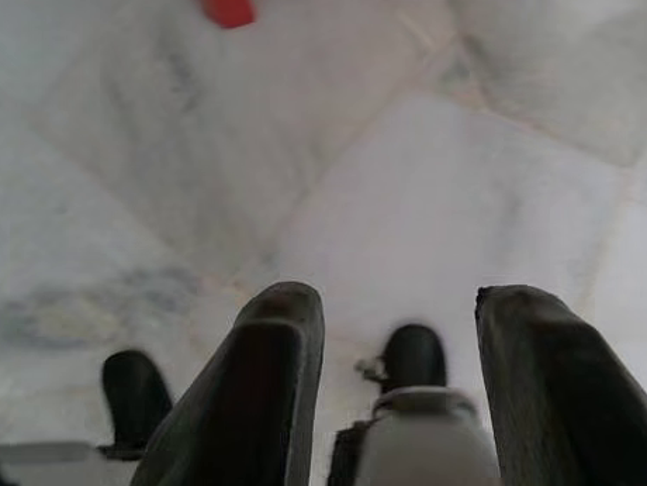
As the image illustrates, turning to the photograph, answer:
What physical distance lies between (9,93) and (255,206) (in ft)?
1.079

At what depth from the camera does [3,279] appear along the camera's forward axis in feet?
2.306

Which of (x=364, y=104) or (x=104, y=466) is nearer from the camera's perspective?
(x=104, y=466)

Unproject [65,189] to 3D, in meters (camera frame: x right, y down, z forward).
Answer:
(-0.305, -0.063, 0.695)

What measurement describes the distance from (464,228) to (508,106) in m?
0.145

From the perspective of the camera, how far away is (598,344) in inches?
2.76

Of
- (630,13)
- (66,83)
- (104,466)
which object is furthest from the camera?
(66,83)

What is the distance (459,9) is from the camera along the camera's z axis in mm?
634

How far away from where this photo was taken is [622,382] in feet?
0.209

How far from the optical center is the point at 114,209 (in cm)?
68.5

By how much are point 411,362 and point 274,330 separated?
0.551m

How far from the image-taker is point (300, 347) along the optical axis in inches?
2.91

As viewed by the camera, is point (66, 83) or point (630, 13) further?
point (66, 83)

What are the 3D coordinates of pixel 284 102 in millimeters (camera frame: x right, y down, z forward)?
(-44, -161, 660)

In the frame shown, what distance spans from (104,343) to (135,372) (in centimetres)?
6.2

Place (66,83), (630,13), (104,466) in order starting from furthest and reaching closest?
(66,83)
(630,13)
(104,466)

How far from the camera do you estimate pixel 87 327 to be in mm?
684

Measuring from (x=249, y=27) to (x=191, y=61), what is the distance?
0.255 ft

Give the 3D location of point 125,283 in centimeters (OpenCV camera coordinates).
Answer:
(-23.2, 4.9, 68.0)

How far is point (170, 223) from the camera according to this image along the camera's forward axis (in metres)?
0.675

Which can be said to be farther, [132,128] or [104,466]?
[132,128]

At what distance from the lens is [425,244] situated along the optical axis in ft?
2.074

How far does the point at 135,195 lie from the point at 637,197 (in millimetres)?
574
